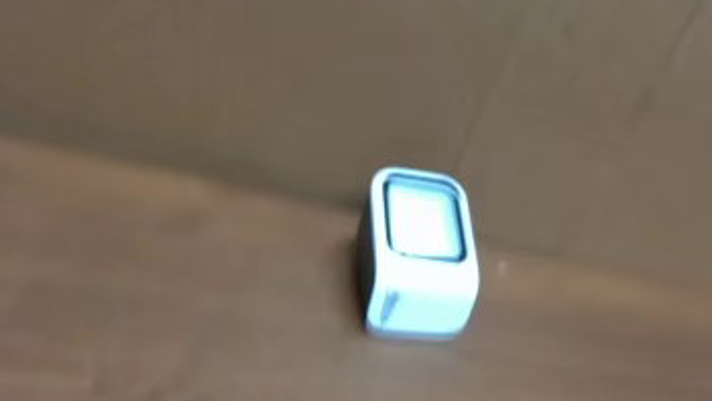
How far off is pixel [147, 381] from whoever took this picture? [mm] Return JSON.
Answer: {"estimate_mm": 452}
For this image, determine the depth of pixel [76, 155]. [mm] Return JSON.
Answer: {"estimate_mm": 632}
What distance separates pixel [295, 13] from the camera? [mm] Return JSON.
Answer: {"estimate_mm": 577}
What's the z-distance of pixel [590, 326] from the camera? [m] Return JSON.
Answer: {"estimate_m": 0.622}
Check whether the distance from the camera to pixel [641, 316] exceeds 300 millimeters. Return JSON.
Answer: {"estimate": true}
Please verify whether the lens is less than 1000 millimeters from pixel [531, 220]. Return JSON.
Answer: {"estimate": true}
